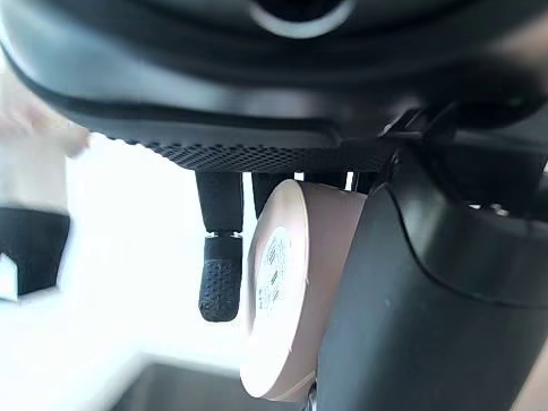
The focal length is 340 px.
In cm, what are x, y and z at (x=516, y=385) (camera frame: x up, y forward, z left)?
(-3.2, 5.5, -4.3)

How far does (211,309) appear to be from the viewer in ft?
0.47

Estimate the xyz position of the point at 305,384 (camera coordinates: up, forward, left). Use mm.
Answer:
(-49, 90, -8)

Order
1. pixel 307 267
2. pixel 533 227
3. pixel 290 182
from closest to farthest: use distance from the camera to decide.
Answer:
pixel 533 227
pixel 307 267
pixel 290 182

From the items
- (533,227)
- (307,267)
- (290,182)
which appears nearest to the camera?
(533,227)

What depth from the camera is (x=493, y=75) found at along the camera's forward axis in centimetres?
4.7

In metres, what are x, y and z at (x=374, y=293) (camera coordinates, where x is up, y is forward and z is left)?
(-0.016, 0.061, -0.019)

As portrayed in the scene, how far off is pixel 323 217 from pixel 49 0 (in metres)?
0.07

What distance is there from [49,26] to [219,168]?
0.06m

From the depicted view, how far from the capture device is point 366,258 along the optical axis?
65 mm

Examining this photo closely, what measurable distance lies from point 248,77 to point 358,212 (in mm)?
57

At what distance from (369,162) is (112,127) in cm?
6.0

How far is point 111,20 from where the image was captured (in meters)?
0.05

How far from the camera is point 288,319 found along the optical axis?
8.9 cm

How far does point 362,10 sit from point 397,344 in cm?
5.1

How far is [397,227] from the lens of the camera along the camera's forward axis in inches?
2.22

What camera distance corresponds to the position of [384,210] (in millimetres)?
61

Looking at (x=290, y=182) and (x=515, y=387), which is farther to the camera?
(x=290, y=182)

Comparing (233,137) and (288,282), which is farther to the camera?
(288,282)

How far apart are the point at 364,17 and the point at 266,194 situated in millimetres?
91

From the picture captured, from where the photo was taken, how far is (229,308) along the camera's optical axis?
0.14 m

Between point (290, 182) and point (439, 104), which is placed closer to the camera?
point (439, 104)

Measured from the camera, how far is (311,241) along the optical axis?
87 mm
